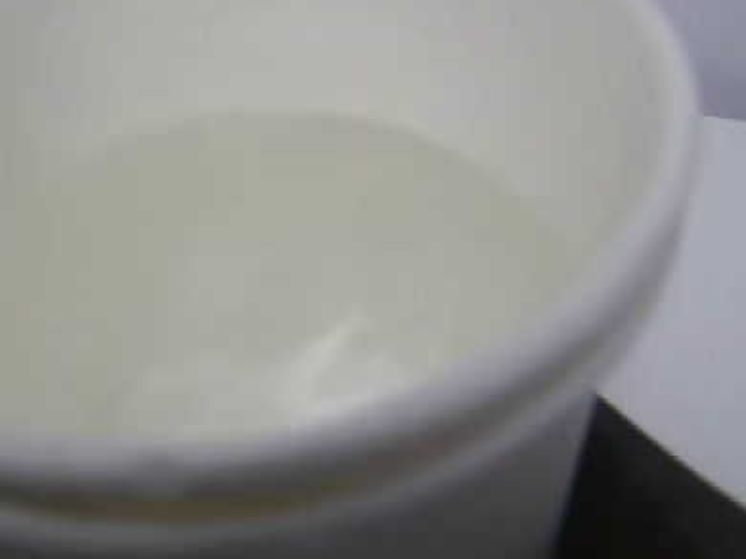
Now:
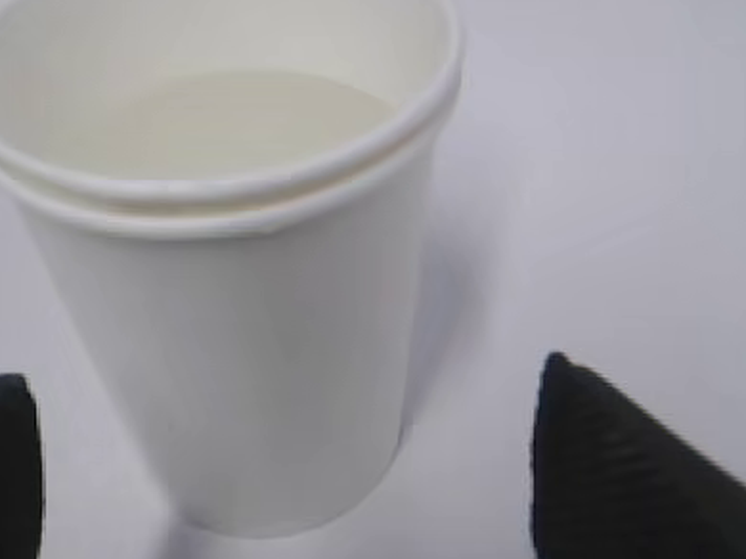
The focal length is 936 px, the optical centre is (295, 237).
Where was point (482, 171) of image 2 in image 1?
[686, 413]
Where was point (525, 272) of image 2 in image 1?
out of view
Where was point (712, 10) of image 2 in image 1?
out of view
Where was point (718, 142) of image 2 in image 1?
out of view
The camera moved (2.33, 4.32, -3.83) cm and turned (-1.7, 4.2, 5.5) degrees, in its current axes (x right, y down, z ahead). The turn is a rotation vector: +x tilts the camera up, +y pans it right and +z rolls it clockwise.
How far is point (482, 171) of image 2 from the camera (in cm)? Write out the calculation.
In image 1: (686, 413)
Lens distortion: small
Without the rotation = (686, 413) rotated by (1.7, -4.2, -5.5) degrees = (619, 346)
Parallax in y = 346 - 171 = 175 px
Pixels from centre = 346 - 237 = 109 px
Depth = (focal length * move down - pixels from centre * move ahead) / parallax = (936 * 4.32 - 109 * (-3.83)) / 175 = (4043.52 - (-417.47)) / 175 = 4460.99 / 175 = 25.5 cm
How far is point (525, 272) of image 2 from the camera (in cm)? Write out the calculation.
In image 1: out of view, so can't triangulate
Estimated depth: about 22.5 cm
